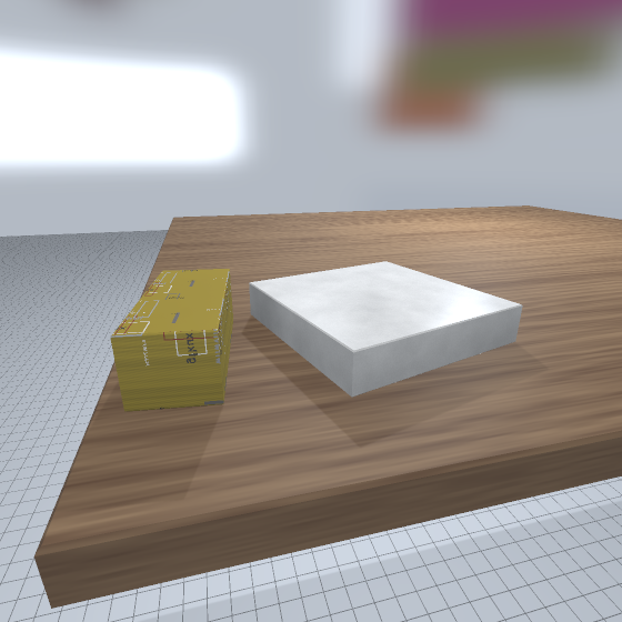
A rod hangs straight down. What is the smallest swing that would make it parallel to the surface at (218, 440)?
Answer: About 90°.
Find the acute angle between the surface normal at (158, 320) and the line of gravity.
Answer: About 0°.
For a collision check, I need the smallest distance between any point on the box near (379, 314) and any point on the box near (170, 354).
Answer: About 17 millimetres.
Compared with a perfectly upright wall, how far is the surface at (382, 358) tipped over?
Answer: About 0°.
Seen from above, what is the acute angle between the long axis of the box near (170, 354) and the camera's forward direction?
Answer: About 8°.
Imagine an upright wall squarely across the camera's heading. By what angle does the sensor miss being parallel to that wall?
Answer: About 21°.
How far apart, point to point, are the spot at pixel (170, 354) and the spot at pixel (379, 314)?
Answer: About 130 millimetres.
